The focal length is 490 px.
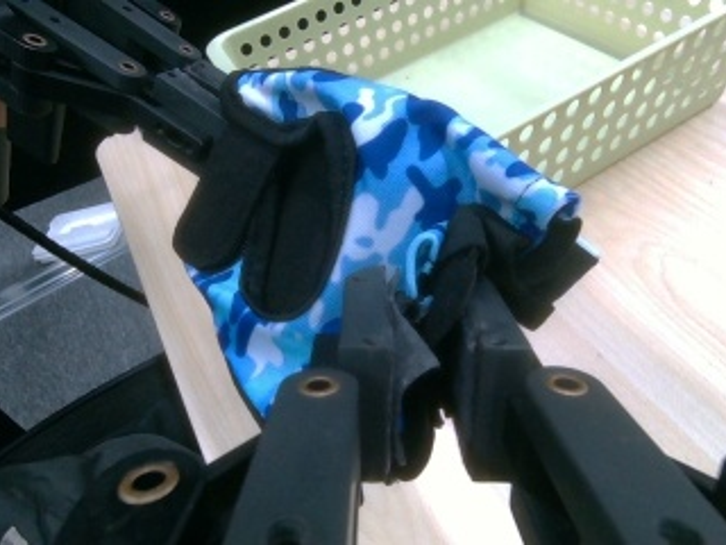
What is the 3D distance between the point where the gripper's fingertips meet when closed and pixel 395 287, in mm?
20

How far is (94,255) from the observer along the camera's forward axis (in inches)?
48.79

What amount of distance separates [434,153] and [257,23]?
0.299m

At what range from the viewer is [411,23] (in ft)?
1.295

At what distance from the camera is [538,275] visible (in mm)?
86

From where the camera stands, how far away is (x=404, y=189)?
9.6 centimetres

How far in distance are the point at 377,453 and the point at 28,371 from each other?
1268 millimetres

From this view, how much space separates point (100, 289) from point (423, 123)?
1271 millimetres

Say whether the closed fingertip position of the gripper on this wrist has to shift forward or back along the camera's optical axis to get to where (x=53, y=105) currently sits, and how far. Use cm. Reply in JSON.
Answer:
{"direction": "forward", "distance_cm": 4.1}

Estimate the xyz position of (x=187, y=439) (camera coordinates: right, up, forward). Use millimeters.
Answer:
(-130, -123, 364)

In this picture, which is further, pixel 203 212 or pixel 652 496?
pixel 203 212

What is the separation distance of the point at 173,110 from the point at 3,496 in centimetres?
33.1

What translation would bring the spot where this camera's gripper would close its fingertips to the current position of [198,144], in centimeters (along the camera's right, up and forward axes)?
(-6.0, 4.6, 3.9)

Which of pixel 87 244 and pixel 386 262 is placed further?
pixel 87 244

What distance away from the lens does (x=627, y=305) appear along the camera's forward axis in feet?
0.822

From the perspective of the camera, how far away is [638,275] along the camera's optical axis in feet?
0.851

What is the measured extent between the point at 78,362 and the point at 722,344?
1168mm

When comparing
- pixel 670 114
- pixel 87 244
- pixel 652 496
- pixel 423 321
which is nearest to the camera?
pixel 652 496

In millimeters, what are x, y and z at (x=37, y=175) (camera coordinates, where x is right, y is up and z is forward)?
(-795, 236, 1203)

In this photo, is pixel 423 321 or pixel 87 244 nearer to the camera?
pixel 423 321

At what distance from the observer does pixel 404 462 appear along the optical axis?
0.269 feet

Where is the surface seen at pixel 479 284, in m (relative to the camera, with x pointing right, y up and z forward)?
(0.021, -0.002, 0.086)

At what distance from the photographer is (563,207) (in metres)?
0.078

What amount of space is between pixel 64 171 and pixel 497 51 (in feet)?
3.910

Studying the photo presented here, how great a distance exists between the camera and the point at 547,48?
0.397 meters

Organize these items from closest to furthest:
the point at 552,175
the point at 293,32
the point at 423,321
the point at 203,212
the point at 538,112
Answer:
1. the point at 423,321
2. the point at 203,212
3. the point at 538,112
4. the point at 552,175
5. the point at 293,32

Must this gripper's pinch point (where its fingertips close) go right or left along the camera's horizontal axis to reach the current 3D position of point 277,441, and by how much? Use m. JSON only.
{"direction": "left", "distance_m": 0.019}
